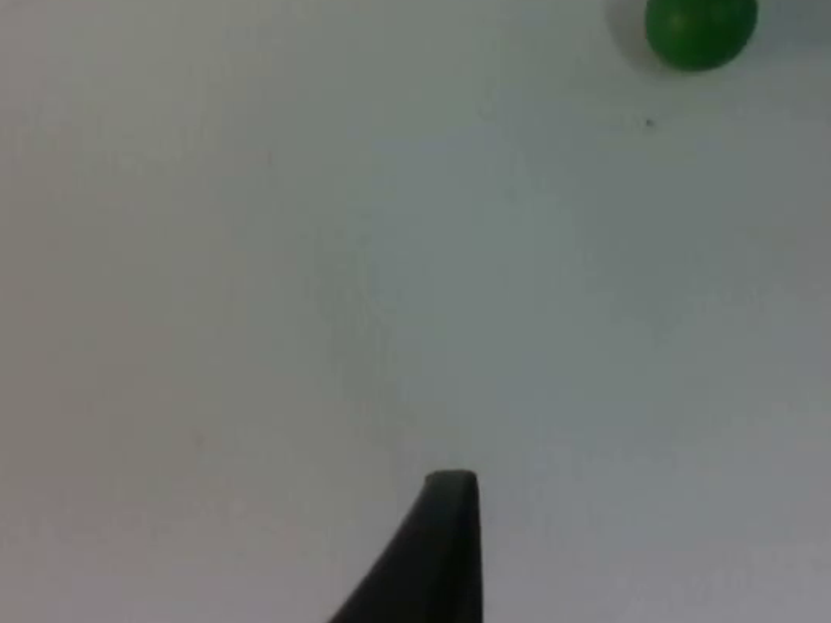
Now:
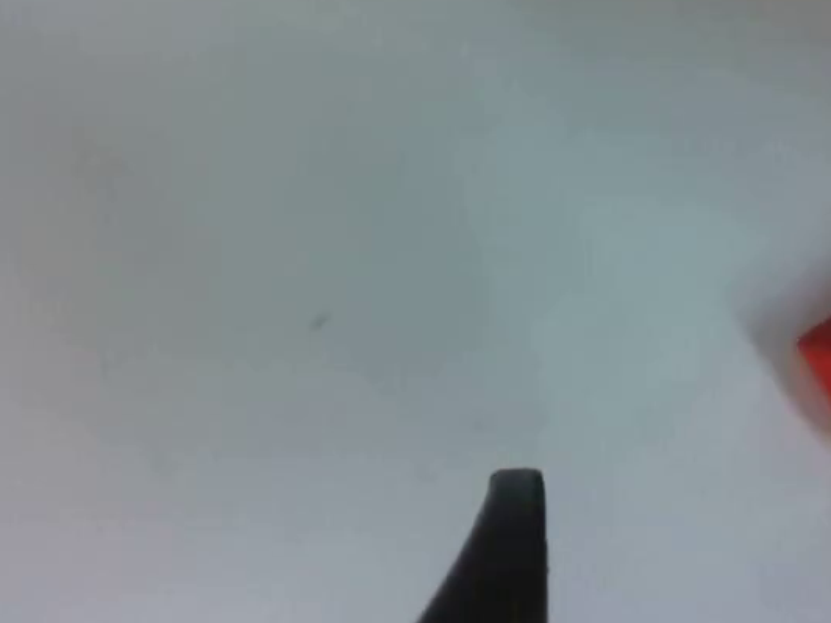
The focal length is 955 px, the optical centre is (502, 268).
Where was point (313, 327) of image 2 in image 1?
[650, 125]
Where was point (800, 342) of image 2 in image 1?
out of view
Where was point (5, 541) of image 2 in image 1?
[400, 214]
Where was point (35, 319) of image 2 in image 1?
[463, 71]
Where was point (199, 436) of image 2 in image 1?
[553, 179]
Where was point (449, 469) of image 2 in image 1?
[728, 252]
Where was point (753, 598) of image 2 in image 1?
on the gripper
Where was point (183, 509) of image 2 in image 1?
[530, 227]
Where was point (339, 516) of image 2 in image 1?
[640, 263]
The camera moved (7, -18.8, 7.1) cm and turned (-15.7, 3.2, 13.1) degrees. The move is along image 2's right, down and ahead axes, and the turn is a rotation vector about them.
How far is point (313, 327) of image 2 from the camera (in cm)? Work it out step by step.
Match in image 1: (650, 125)
Lens distortion: small
Corrected for the turn = (650, 125) rotated by (15.7, -3.2, -13.1) degrees = (536, -185)
Shift in y = -185 − 327 = -512 px
Pixels from centre = -185 − 268 = -453 px
Depth = (focal length × move down − pixels from centre × move ahead) ÷ shift = (955 × (-18.8) − (-453) × 7.1) ÷ (-512) = (-17954 − (-3216.3)) ÷ (-512) = -14737.7 ÷ (-512) = 28.8 cm
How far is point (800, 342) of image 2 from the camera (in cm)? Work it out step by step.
Match in image 1: out of view, so can't triangulate
Depth by eye ≈ 30.2 cm
